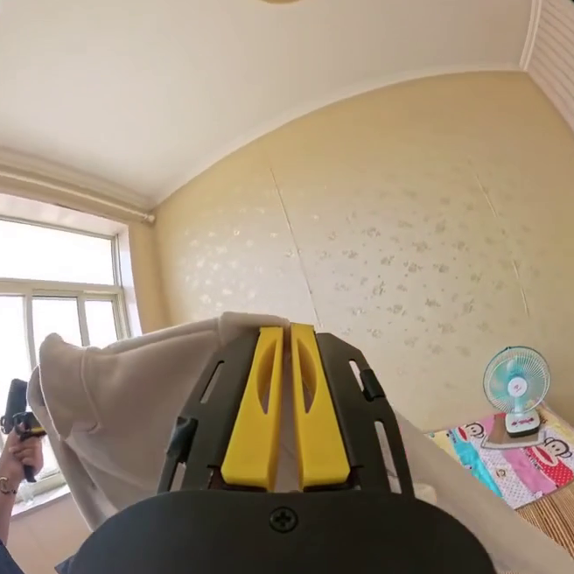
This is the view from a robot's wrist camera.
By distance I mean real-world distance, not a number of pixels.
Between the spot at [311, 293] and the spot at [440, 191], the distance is 4.6 feet.
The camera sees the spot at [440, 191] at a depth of 5.8 feet.
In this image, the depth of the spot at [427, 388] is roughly 5.4 feet.
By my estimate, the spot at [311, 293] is 6.8 feet from the camera.
